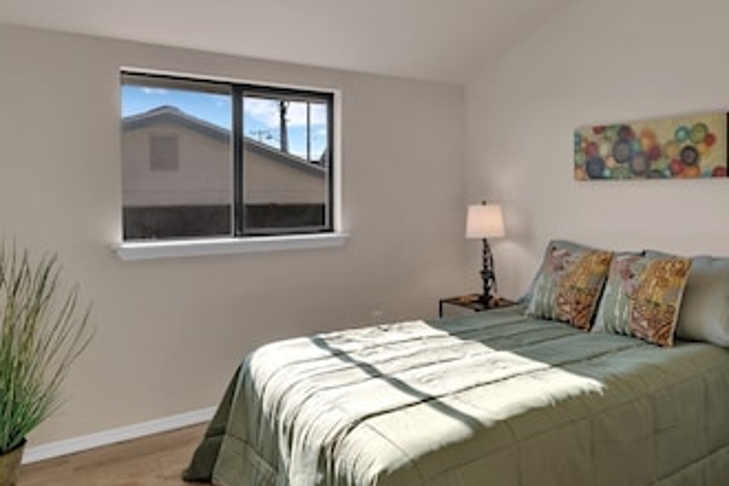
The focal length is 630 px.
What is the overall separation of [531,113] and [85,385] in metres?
2.99

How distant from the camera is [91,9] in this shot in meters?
3.19

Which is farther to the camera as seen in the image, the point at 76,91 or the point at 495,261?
the point at 495,261

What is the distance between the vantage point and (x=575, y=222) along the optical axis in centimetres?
373

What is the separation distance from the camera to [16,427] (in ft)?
10.2

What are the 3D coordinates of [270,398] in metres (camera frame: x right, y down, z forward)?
(-0.33, 0.59, 2.54)

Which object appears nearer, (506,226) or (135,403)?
(135,403)

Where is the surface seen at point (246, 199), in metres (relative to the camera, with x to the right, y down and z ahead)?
(-0.69, -0.28, 4.02)

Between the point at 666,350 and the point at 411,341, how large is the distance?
1.12 metres

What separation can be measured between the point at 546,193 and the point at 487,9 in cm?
121

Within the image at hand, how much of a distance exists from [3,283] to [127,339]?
2.05ft

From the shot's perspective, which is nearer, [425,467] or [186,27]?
[425,467]

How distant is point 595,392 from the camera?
218 centimetres

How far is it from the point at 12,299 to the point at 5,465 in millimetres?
722

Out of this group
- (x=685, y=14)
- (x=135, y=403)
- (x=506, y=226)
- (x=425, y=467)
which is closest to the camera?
(x=425, y=467)

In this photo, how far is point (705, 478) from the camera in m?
2.40

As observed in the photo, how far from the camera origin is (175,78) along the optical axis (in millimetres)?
3730

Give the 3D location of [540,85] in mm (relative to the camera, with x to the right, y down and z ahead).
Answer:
(1164, -1037, 3919)

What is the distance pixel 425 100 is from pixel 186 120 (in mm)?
1607

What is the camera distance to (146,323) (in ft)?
12.0

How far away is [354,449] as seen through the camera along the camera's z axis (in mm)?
1953

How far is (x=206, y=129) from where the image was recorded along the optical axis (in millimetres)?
3873

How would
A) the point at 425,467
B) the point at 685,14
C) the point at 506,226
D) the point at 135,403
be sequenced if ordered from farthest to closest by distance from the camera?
the point at 506,226, the point at 135,403, the point at 685,14, the point at 425,467
